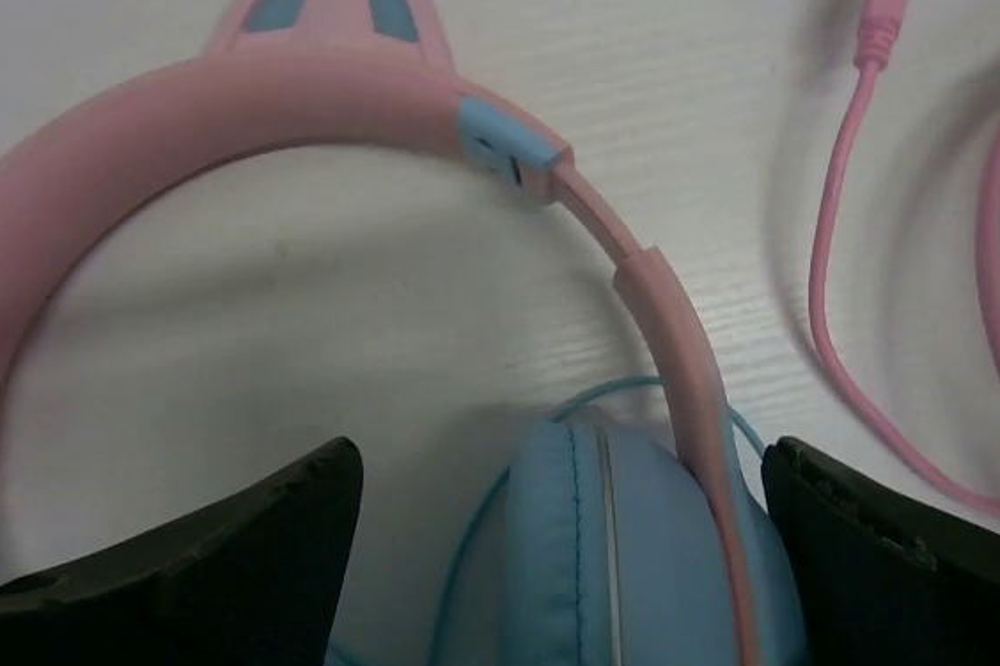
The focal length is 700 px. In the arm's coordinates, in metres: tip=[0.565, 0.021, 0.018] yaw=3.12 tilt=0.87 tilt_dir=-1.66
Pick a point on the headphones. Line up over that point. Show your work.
Headphones: at (655, 640)
Going straight down, the gripper lands at: (561, 452)
Gap right in the picture ~ 0.007 m
Gap up in the picture ~ -0.017 m
Picture right, in the arm's axes = (cos(yaw), sin(yaw)) = (cos(3.12), sin(3.12)) = (-1.000, 0.022)
Picture up, in the arm's axes = (-sin(yaw), cos(yaw)) = (-0.022, -1.000)
Move = gap right * picture right + gap up * picture up = 0.007 * (-1.000, 0.022) + (-0.017) * (-0.022, -1.000) = (-0.007, 0.017) m
Goal = tip + move = (0.565, 0.021) + (-0.007, 0.017) = (0.558, 0.038) m
Distance to move = sqrt((-0.007)**2 + 0.017**2) = 0.018 m
Lined up before moving (within 0.02 m)? 0.018 < 0.02, so yes
